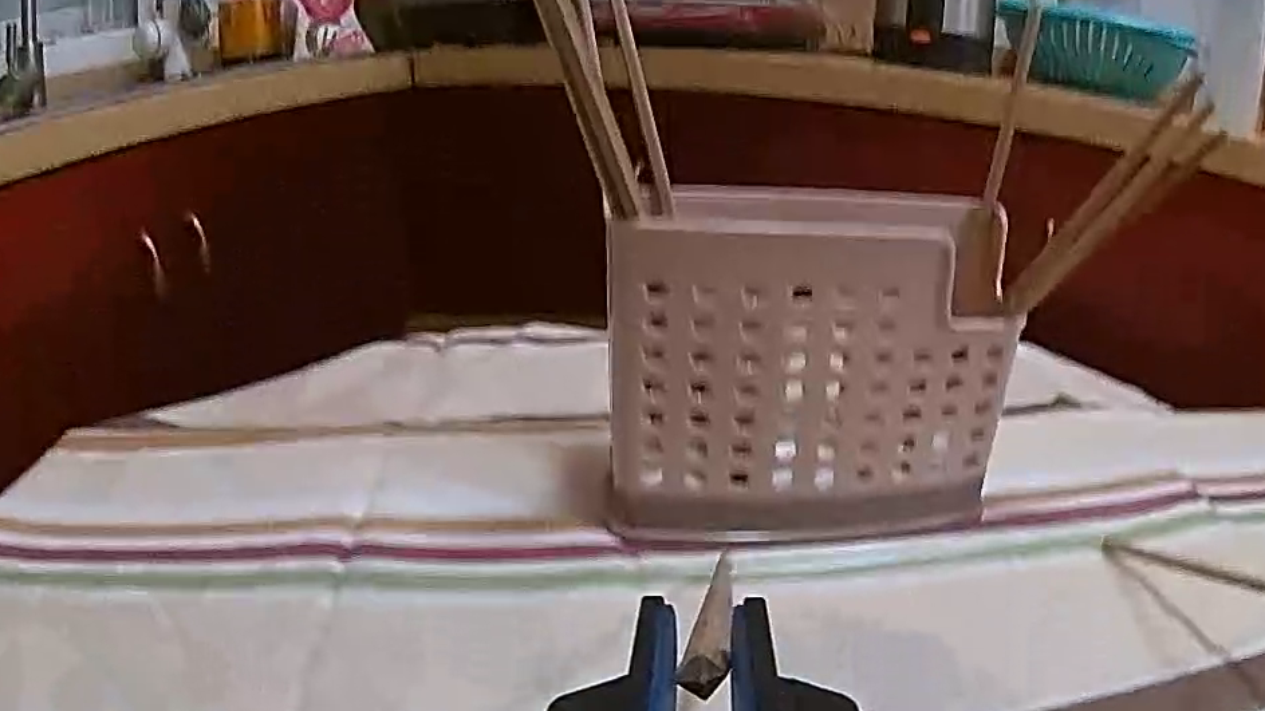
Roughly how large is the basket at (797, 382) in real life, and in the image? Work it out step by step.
Physical size ≈ 15.7 cm
Edges: (815, 190), (815, 537)
Size in the image = 537 - 190 = 347 px
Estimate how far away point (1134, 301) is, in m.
0.730
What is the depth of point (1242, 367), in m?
0.710
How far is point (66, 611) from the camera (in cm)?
28.2
